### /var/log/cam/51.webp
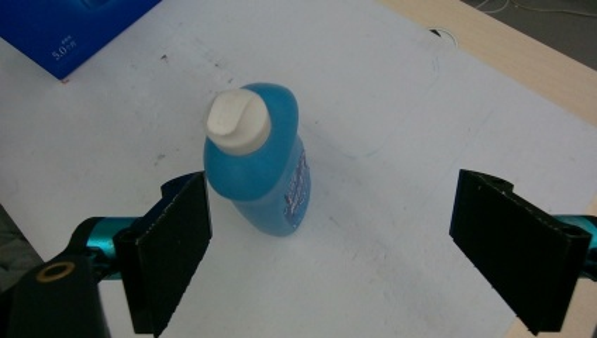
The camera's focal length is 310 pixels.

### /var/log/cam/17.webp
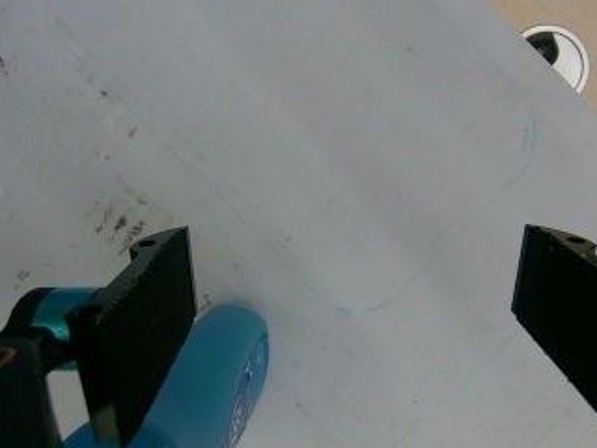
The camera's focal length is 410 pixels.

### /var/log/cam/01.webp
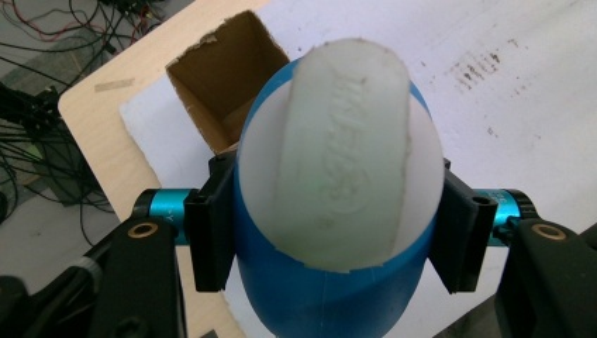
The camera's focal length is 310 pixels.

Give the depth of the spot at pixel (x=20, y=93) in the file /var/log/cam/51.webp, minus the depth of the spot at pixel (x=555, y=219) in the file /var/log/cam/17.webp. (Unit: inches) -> 6.2 inches.
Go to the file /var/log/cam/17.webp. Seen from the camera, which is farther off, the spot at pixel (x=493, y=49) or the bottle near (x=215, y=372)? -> The spot at pixel (x=493, y=49).
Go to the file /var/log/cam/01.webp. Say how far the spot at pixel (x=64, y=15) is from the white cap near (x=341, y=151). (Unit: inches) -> ~64.4 inches.
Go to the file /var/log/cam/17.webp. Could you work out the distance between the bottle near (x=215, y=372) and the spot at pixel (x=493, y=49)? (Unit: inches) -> ~9.6 inches.
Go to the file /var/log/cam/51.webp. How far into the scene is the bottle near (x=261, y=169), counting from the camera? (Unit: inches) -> ~7.1 inches.
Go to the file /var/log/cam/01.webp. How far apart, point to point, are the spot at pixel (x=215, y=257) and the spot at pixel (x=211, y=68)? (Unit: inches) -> ~10.8 inches.
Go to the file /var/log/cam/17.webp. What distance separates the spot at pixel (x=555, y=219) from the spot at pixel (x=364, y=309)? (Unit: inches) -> ~5.2 inches.
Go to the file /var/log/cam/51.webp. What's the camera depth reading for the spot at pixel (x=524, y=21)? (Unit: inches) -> ~45.3 inches.
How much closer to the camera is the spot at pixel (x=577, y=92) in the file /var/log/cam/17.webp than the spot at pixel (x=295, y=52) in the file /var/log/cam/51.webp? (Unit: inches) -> 5.9 inches.
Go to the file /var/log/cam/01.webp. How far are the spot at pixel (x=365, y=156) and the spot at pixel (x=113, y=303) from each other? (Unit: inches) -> ~2.1 inches.
